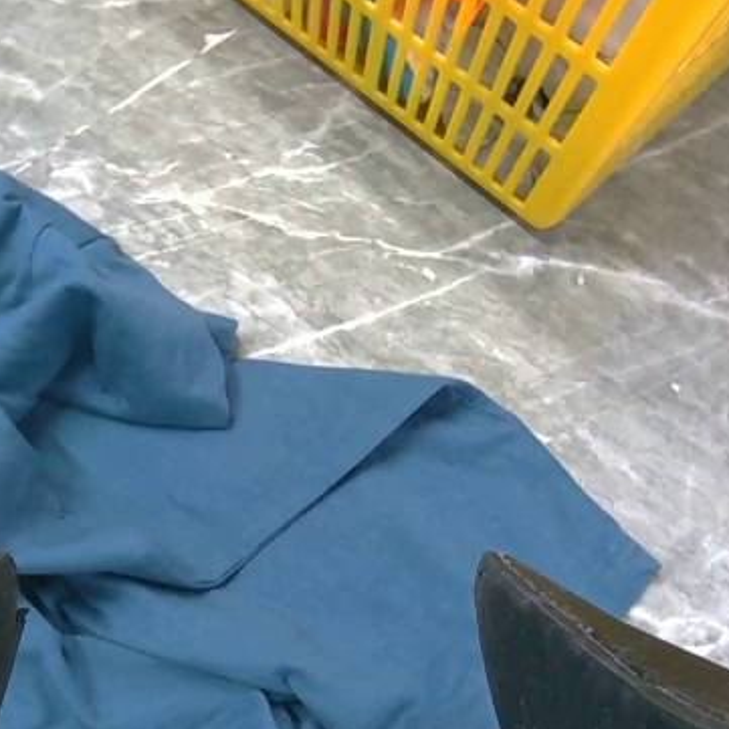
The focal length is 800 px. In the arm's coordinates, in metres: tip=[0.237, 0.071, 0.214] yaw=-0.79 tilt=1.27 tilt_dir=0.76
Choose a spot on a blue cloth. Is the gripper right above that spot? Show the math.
Blue cloth: at (247, 540)
Spot straight below the gripper: (235, 693)
Offset right in the picture ≈ 0.004 m
Offset up in the picture ≈ 0.069 m
Picture right, in the arm's axes = (cos(yaw), sin(yaw)) = (cos(-0.79), sin(-0.79)) = (0.704, -0.710)
Picture up, in the arm's axes = (-sin(yaw), cos(yaw)) = (0.710, 0.704)
Move = offset right · picture right + offset up · picture up = 0.004 · (0.704, -0.710) + 0.069 · (0.710, 0.704) = (0.052, 0.046) m
Target = tip + move = (0.237, 0.071) + (0.052, 0.046) = (0.289, 0.117) m
Length of the move = √(0.052² + 0.046²) = 0.069 m
Lined up (within 0.02 m)? 0.069 ≥ 0.02, so no
